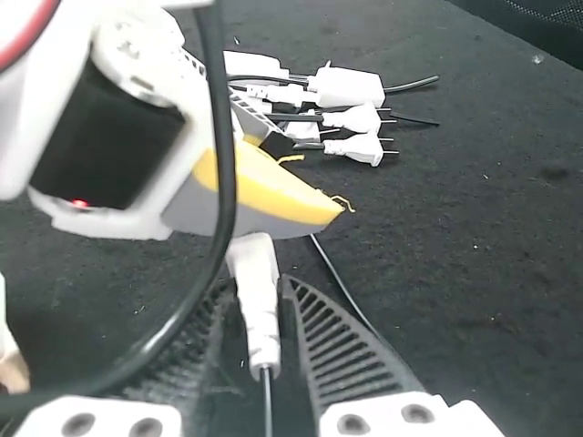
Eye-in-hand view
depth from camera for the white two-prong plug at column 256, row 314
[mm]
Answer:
roughly 117 millimetres
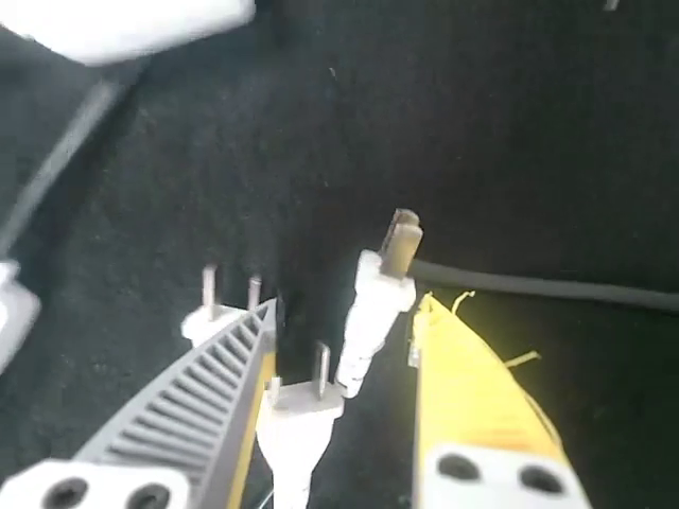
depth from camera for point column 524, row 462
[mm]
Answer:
roughly 74 millimetres
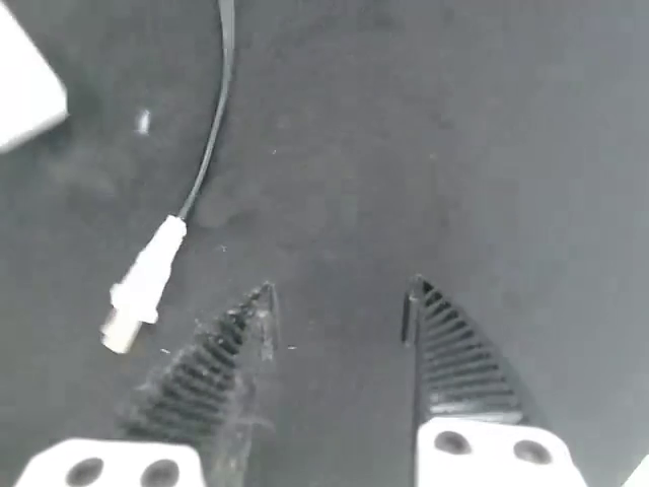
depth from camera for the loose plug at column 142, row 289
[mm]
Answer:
roughly 186 millimetres
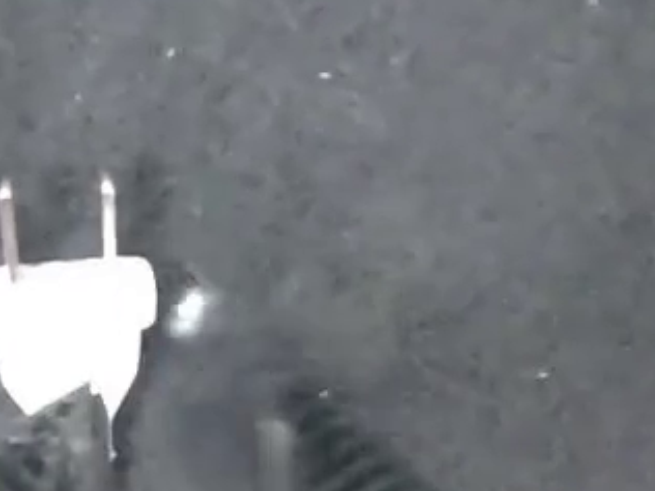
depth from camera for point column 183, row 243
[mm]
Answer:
roughly 127 millimetres
